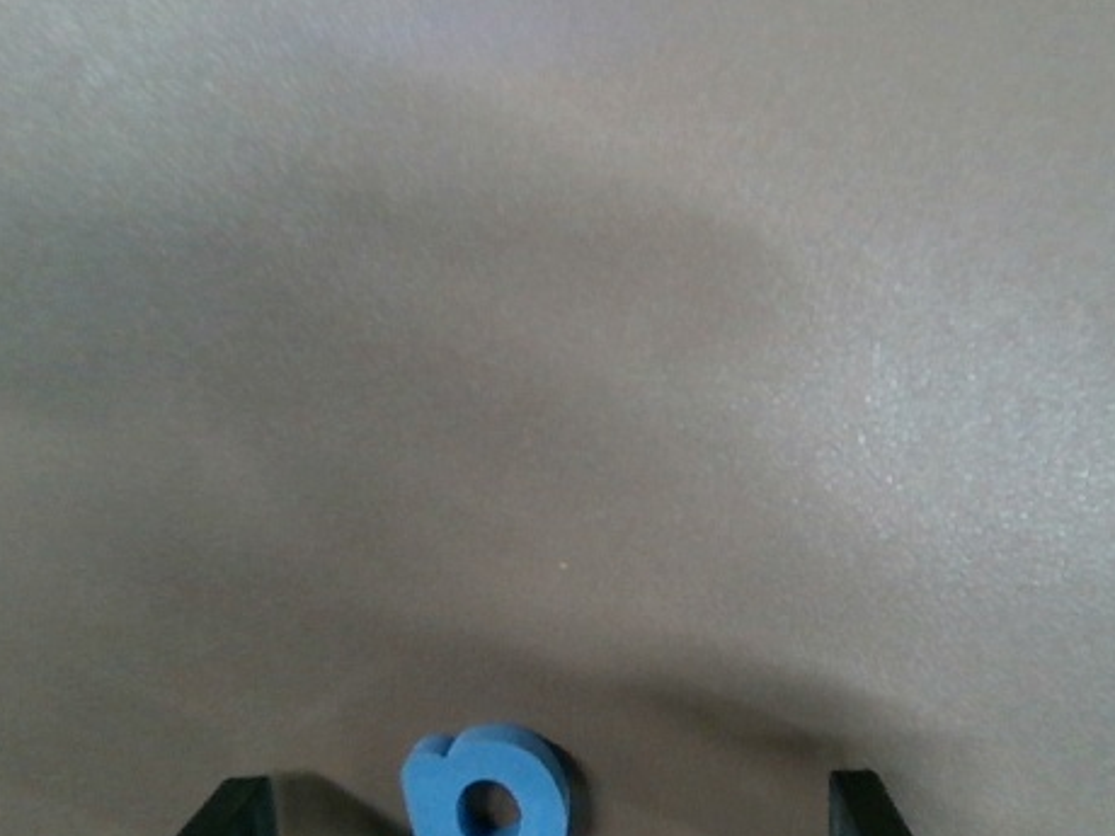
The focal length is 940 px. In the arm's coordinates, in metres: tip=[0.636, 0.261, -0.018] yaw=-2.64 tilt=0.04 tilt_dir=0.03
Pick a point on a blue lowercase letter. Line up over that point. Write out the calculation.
Blue lowercase letter: pixel (488, 832)
Where the gripper would land: (554, 786)
Error right in the picture ~ -0.009 m
Error up in the picture ~ -0.001 m
Picture right, in the arm's axes = (cos(yaw), sin(yaw)) = (cos(-2.64), sin(-2.64)) = (-0.877, -0.481)
Picture up, in the arm's axes = (-sin(yaw), cos(yaw)) = (0.481, -0.877)
Move = error right * picture right + error up * picture up = -0.009 * (-0.877, -0.481) + (-0.001) * (0.481, -0.877) = (0.007, 0.005) m
Goal = tip + move = (0.636, 0.261) + (0.007, 0.005) = (0.643, 0.266) m
Distance to move = sqrt(0.007**2 + 0.005**2) = 0.009 m
Lined up to begin with (within 0.02 m)? 0.009 < 0.02, so yes
